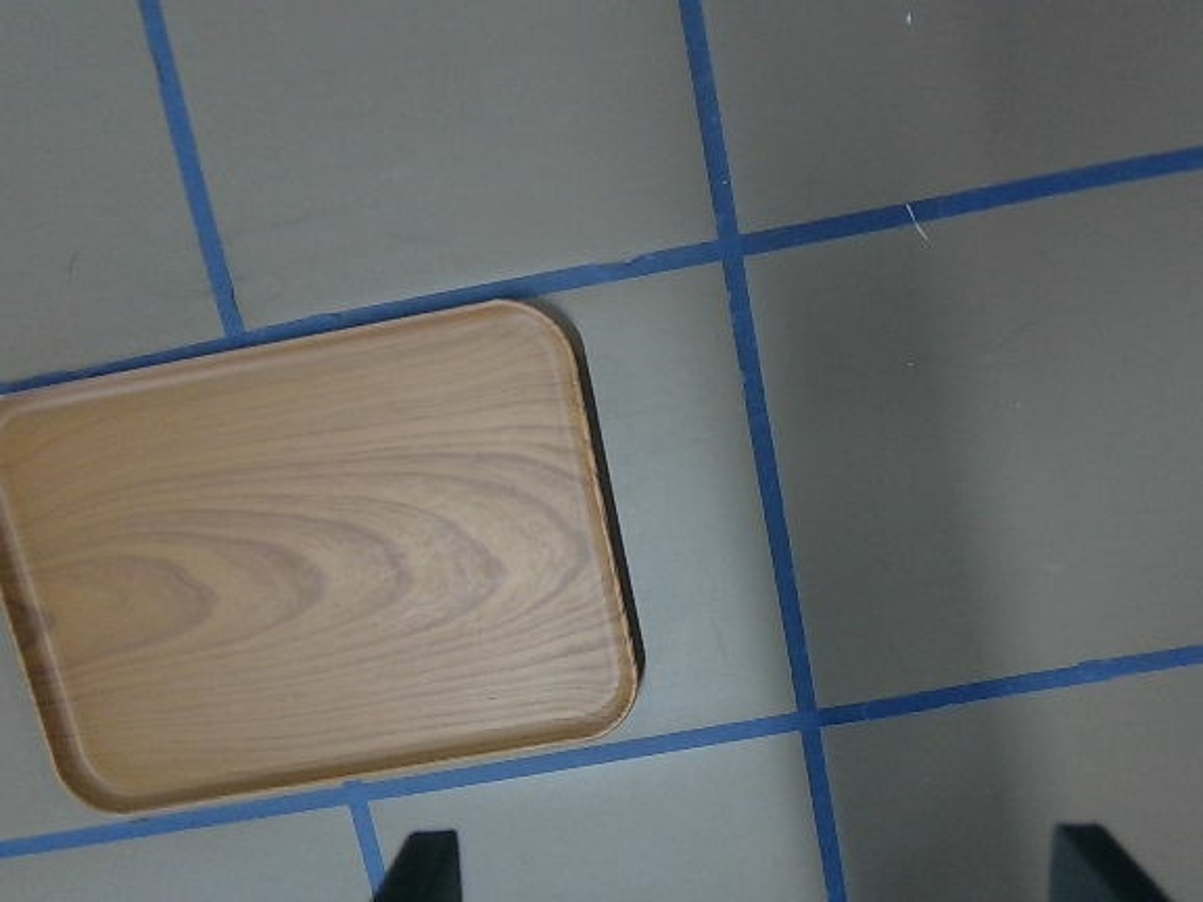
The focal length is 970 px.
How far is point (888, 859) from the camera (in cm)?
51.4
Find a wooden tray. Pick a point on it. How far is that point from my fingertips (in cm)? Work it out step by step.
Where the fingertips would meet: pixel (748, 851), depth ≈ 16.0 cm
Wooden tray: pixel (318, 558), depth ≈ 48.7 cm
Ahead = object depth - fingertip depth = 48.7 - 16.0 = 32.7 cm
Right of the fingertips ≈ -19.3 cm
Down from the fingertips ≈ -2.9 cm
Straight-line distance = sqrt(ahead^2 + right^2 + down^2) = sqrt(32.7^2 + (-19.3)^2 + (-2.9)^2) = 38.1 cm
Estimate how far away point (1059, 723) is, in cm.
49.7
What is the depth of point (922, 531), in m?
0.480
